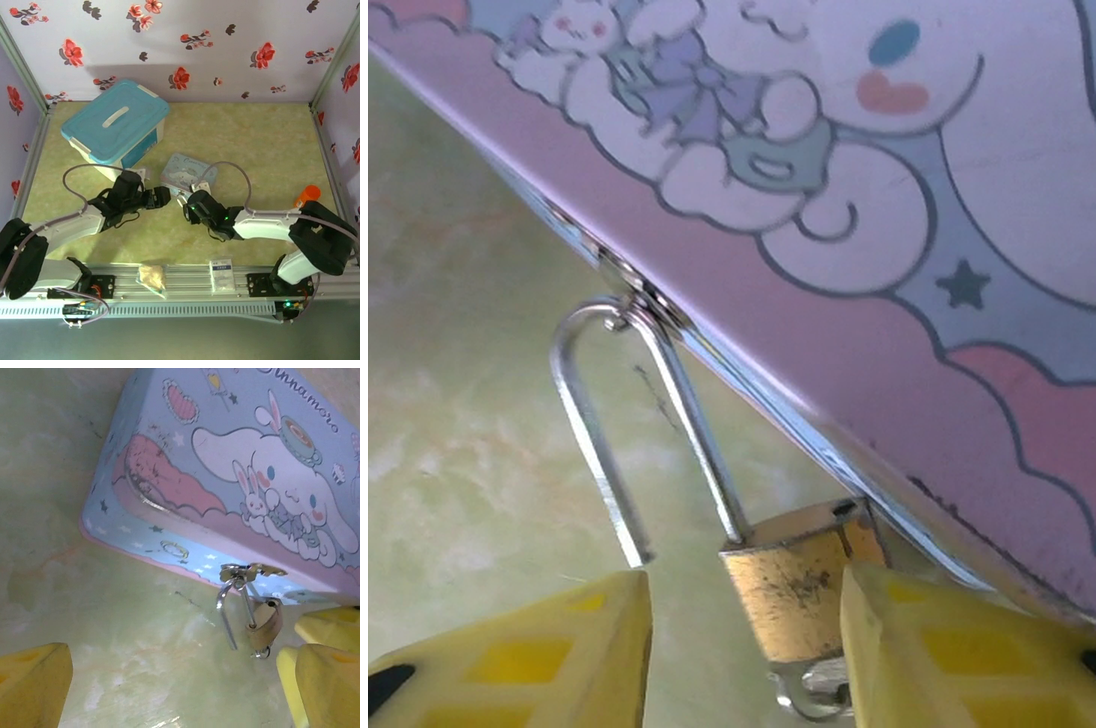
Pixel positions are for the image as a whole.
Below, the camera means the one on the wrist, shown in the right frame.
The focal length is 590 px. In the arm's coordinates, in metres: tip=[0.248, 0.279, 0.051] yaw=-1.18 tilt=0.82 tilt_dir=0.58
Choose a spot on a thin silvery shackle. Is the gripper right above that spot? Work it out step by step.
Thin silvery shackle: at (601, 440)
Going straight down, the gripper lands at: (763, 594)
Error right in the image ≈ -0.044 m
Error up in the image ≈ 0.037 m
Image right, in the arm's axes = (cos(yaw), sin(yaw)) = (cos(-1.18), sin(-1.18)) = (0.381, -0.925)
Image up, in the arm's axes = (-sin(yaw), cos(yaw)) = (0.925, 0.381)
Move = error right × image right + error up × image up = -0.044 × (0.381, -0.925) + 0.037 × (0.925, 0.381) = (0.017, 0.055) m
Goal = tip + move = (0.248, 0.279) + (0.017, 0.055) = (0.265, 0.334) m
Length of the move = √(0.017² + 0.055²) = 0.058 m
Lined up (within 0.02 m)? 0.058 ≥ 0.02, so no
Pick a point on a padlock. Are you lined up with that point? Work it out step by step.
Padlock: at (797, 584)
Going straight down, the gripper lands at: (763, 594)
Error right in the image ≈ 0.006 m
Error up in the image ≈ 0.001 m
Image right, in the arm's axes = (cos(yaw), sin(yaw)) = (cos(-1.18), sin(-1.18)) = (0.381, -0.925)
Image up, in the arm's axes = (-sin(yaw), cos(yaw)) = (0.925, 0.381)
Move = error right × image right + error up × image up = 0.006 × (0.381, -0.925) + 0.001 × (0.925, 0.381) = (0.003, -0.005) m
Goal = tip + move = (0.248, 0.279) + (0.003, -0.005) = (0.251, 0.274) m
Length of the move = √(0.003² + (-0.005)²) = 0.006 m
Lined up (within 0.02 m)? 0.006 < 0.02, so yes
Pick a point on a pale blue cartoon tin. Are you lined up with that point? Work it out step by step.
Pale blue cartoon tin: at (974, 228)
Going straight down, the gripper lands at: (763, 594)
Error right in the image ≈ 0.035 m
Error up in the image ≈ 0.038 m
Image right, in the arm's axes = (cos(yaw), sin(yaw)) = (cos(-1.18), sin(-1.18)) = (0.381, -0.925)
Image up, in the arm's axes = (-sin(yaw), cos(yaw)) = (0.925, 0.381)
Move = error right × image right + error up × image up = 0.035 × (0.381, -0.925) + 0.038 × (0.925, 0.381) = (0.048, -0.018) m
Goal = tip + move = (0.248, 0.279) + (0.048, -0.018) = (0.296, 0.261) m
Length of the move = √(0.048² + (-0.018)²) = 0.051 m
Lined up (within 0.02 m)? 0.051 ≥ 0.02, so no
